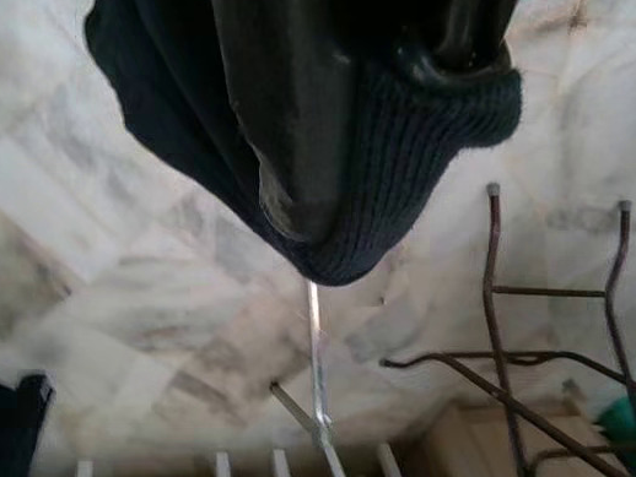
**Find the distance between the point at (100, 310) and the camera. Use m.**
0.994

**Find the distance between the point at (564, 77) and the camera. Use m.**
0.948

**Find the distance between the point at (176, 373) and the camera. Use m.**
1.169

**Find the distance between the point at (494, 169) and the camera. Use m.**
1.033

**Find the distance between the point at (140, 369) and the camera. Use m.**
1.133

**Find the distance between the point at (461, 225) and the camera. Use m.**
1.098

